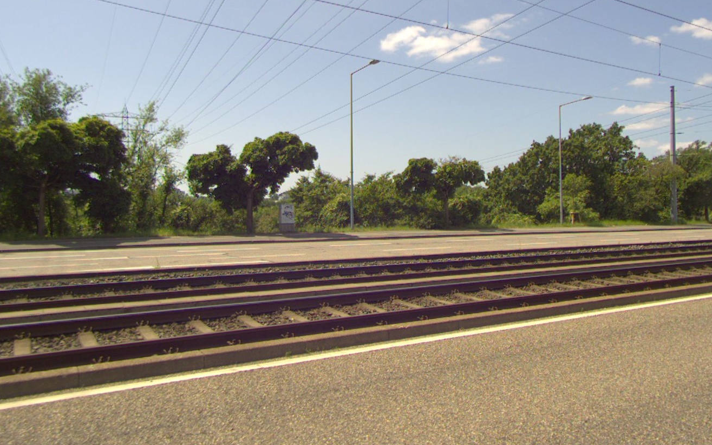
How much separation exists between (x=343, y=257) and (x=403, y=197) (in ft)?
65.6

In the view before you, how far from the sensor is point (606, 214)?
42.2 metres

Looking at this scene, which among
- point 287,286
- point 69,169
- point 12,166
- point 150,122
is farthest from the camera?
point 150,122

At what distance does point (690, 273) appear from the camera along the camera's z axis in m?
11.3

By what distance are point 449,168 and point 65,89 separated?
21954 millimetres

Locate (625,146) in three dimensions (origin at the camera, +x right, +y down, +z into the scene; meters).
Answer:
(24.43, -6.65, 49.55)

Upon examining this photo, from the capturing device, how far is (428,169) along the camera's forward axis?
1269 inches

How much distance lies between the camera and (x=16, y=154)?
20141 mm

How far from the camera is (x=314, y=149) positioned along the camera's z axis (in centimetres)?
2614

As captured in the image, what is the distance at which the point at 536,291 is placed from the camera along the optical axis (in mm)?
8721

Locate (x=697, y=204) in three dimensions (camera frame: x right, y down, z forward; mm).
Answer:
(35365, -1858, 57183)

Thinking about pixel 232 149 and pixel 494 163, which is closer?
pixel 232 149

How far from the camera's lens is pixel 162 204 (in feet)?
96.2

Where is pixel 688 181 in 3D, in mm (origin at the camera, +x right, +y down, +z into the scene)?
(30115, -3660, 49861)

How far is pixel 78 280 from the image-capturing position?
357 inches

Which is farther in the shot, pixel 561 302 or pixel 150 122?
pixel 150 122

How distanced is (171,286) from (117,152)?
16.8 meters

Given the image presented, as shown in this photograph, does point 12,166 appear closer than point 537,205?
Yes

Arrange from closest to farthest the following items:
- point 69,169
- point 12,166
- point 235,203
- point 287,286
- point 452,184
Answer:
point 287,286 → point 12,166 → point 69,169 → point 235,203 → point 452,184

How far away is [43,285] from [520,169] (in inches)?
1764

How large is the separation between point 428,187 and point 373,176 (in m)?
4.52

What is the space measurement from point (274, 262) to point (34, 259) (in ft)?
21.3

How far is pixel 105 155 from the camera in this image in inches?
875
